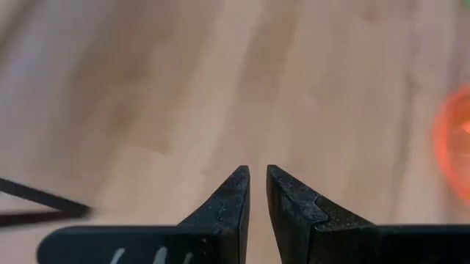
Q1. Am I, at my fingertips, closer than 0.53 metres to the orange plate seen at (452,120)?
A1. Yes.

